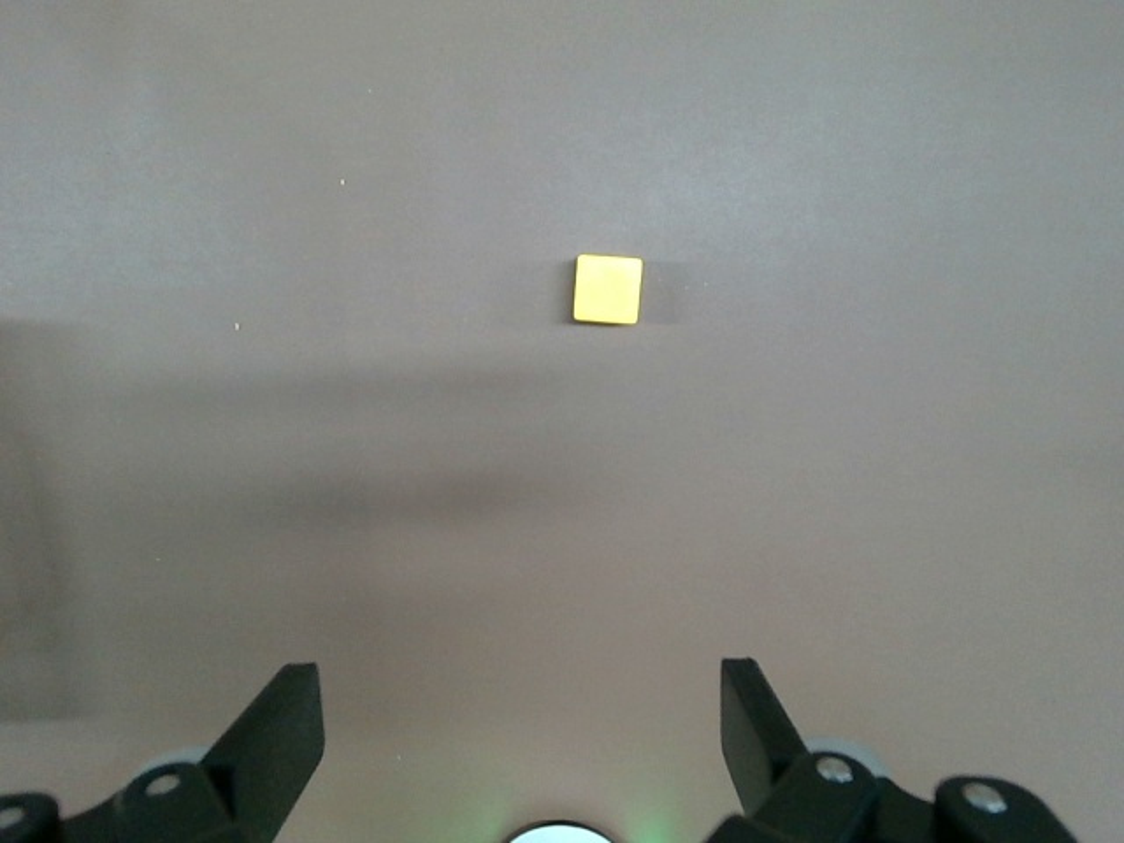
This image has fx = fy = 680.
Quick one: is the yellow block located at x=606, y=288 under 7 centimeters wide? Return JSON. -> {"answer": true}
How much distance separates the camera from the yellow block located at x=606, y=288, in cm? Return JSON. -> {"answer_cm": 53}
